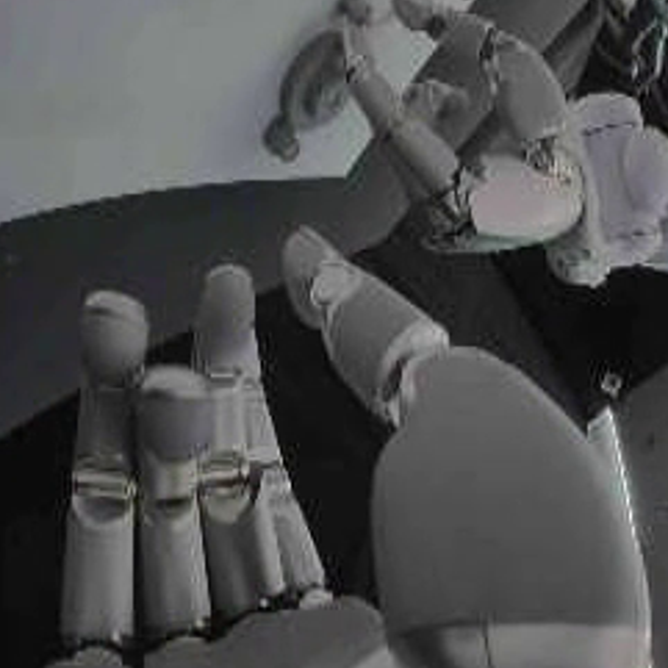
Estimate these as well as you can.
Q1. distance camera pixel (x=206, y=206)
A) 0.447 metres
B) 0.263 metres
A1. B) 0.263 metres

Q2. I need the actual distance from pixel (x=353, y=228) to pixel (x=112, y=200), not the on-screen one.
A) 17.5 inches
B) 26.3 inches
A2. A) 17.5 inches

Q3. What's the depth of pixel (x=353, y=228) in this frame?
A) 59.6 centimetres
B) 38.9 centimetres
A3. A) 59.6 centimetres

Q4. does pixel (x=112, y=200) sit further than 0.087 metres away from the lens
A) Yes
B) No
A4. A) Yes

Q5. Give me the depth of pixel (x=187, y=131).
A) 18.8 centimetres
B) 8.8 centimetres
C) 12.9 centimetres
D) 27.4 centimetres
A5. A) 18.8 centimetres

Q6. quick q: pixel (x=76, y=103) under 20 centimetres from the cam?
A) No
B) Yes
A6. B) Yes

